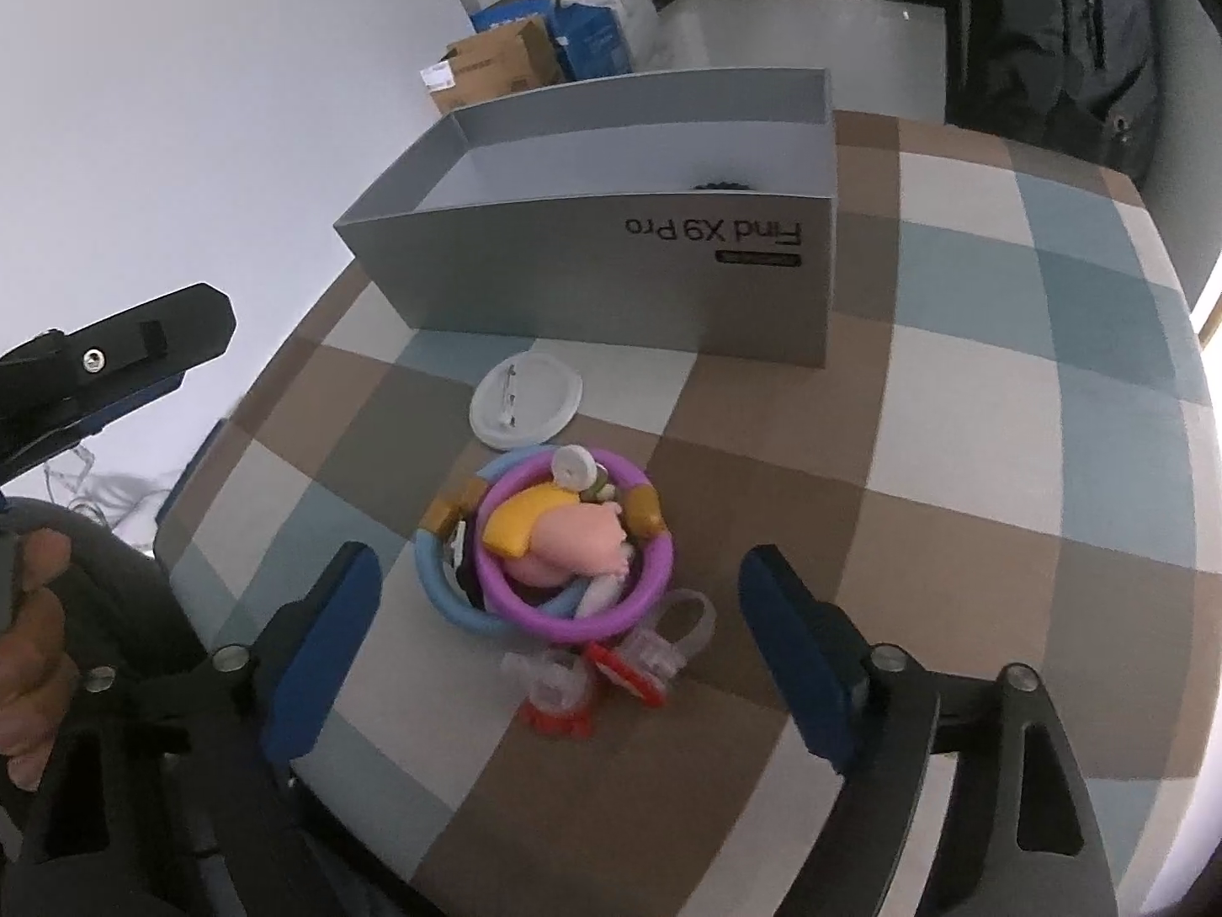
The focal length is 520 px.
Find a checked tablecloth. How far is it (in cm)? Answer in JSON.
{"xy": [970, 429], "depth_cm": 11.6}
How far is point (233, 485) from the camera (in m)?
0.216
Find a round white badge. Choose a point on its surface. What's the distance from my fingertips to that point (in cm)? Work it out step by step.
Where the fingertips would meet: at (566, 551), depth ≈ 12.9 cm
Round white badge: at (526, 400), depth ≈ 18.0 cm
Forward = object depth - fingertip depth = 18.0 - 12.9 = 5.1 cm
Right of the fingertips ≈ -1.4 cm
Down from the fingertips ≈ -3.9 cm
Total distance = sqrt(forward^2 + right^2 + down^2) = sqrt(5.1^2 + (-1.4)^2 + (-3.9)^2) = 6.6 cm
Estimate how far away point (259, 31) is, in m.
0.681
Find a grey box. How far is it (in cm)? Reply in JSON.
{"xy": [634, 269], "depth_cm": 14.8}
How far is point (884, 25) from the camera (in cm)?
118.5
